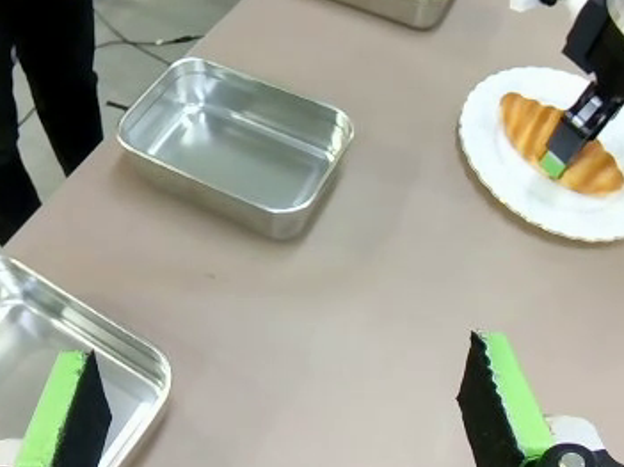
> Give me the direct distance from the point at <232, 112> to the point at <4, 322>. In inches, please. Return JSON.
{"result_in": 11.3}
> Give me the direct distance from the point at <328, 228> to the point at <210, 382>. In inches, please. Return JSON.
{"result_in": 6.6}
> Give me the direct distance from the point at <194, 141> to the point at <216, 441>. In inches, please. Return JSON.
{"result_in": 11.2}
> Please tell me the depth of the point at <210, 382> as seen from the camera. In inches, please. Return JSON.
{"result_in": 18.4}
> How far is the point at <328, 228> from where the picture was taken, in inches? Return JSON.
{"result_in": 21.7}
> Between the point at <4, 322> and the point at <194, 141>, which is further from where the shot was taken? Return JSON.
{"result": "point at <194, 141>"}
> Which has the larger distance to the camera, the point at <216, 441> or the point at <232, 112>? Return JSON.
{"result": "point at <232, 112>"}
